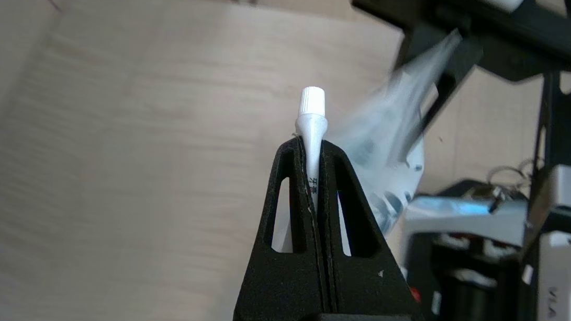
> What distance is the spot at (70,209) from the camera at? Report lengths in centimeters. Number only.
26.7
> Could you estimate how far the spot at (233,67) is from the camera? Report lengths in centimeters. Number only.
30.8
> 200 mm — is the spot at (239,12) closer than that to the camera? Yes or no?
no
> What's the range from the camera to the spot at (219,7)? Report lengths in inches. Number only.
13.0
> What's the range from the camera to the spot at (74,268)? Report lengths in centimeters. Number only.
25.1
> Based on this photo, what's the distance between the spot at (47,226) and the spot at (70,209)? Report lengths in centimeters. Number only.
2.1
